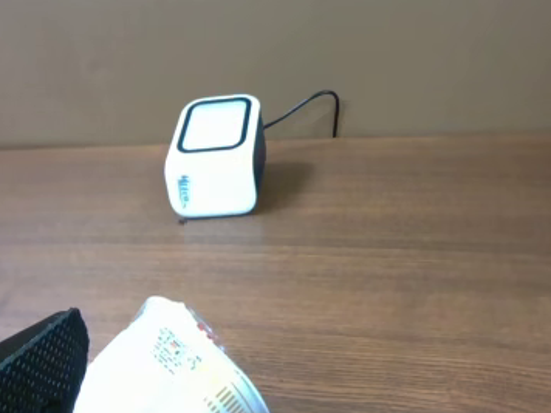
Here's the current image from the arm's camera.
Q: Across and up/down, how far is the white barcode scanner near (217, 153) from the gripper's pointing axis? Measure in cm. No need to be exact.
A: Shift 11 centimeters left and 13 centimeters down.
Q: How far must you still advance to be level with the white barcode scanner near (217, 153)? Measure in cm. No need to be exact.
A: The white barcode scanner near (217, 153): 37 centimeters.
